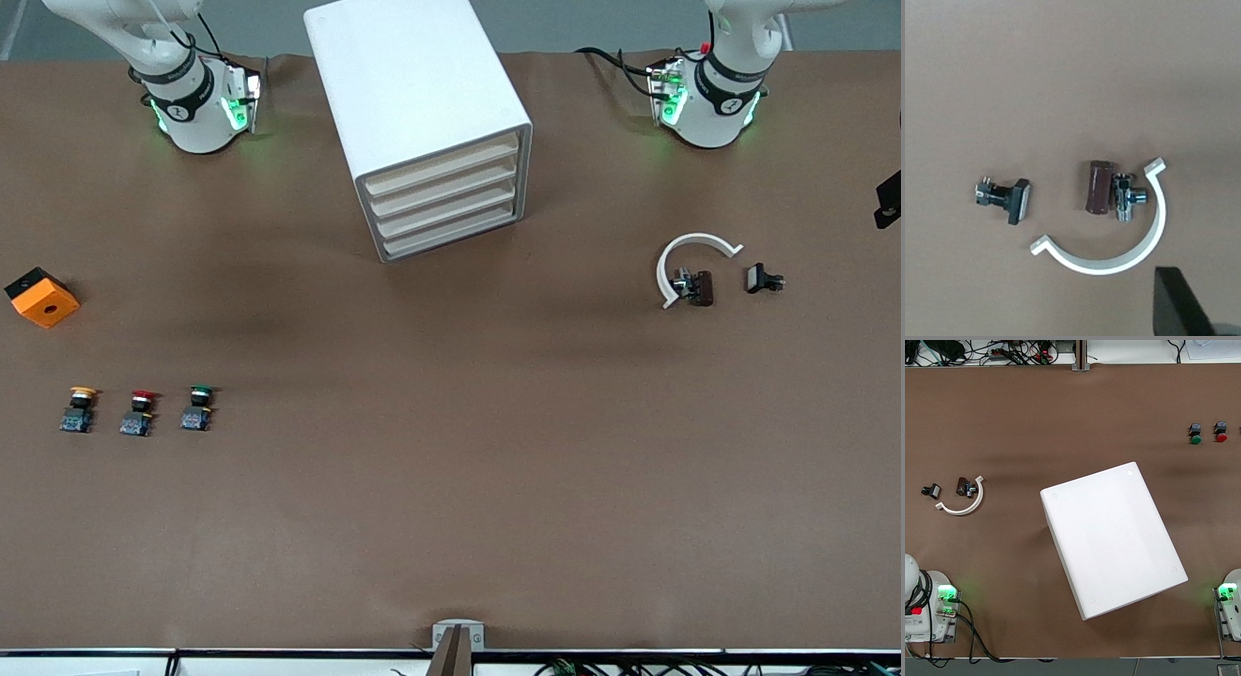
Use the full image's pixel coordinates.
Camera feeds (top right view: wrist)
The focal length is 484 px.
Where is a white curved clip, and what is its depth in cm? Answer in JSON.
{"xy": [1139, 251], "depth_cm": 60.2}
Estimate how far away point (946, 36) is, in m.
0.581
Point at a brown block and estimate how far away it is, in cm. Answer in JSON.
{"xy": [1096, 188], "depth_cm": 58.3}
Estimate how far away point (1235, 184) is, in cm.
60.0
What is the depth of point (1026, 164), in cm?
60.6
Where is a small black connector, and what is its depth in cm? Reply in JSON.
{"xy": [1007, 198], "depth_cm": 59.3}
